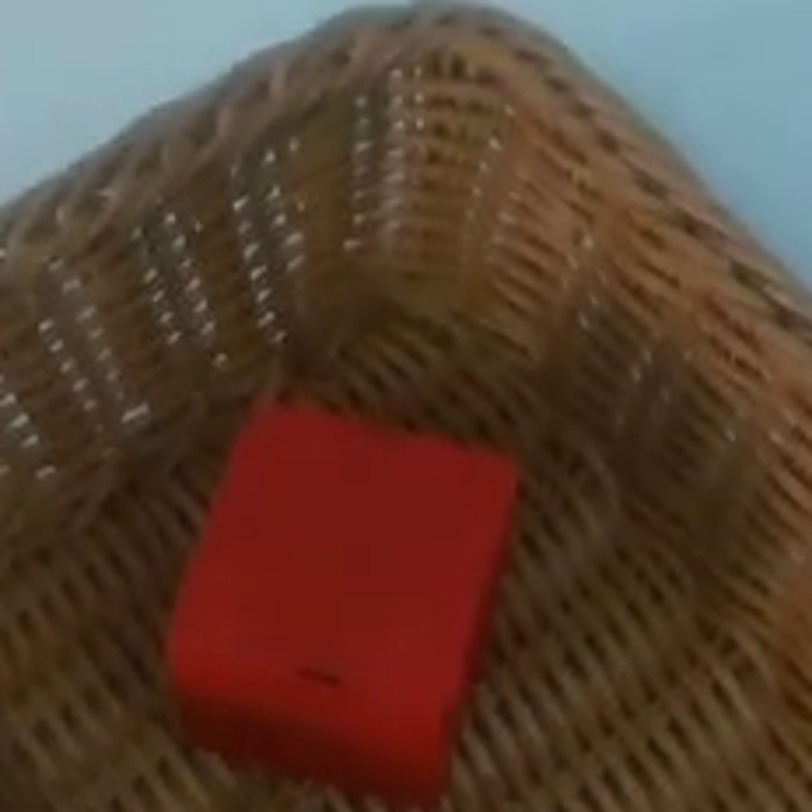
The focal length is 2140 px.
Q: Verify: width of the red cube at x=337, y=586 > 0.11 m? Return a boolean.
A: false
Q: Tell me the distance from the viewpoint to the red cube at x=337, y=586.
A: 35.4 cm
